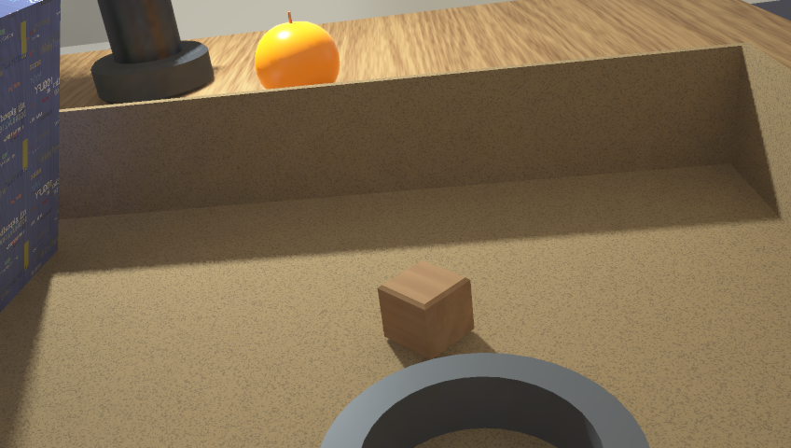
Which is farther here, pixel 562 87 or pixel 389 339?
pixel 562 87

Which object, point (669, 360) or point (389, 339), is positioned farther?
point (389, 339)

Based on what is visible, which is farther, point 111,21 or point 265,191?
point 111,21

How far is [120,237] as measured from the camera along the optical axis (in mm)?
457

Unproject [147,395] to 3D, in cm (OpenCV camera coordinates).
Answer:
(-10.5, 7.2, 31.5)

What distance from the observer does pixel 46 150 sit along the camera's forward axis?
0.405 metres

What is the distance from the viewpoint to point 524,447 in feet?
0.868

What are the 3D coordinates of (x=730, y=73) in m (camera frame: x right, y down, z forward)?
(0.192, -0.086, 0.428)

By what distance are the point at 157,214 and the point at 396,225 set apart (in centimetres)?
16.3

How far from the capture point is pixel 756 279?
341 mm

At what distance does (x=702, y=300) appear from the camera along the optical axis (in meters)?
0.331

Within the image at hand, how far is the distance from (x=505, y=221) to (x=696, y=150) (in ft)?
0.431

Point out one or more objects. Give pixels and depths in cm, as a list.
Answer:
- block (426, 309): 30.2 cm

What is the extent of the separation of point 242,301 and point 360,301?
6.1 cm

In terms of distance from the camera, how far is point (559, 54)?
718mm

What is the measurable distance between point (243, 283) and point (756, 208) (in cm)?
27.6

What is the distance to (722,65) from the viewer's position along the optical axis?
0.426m

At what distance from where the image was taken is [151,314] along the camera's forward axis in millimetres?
373
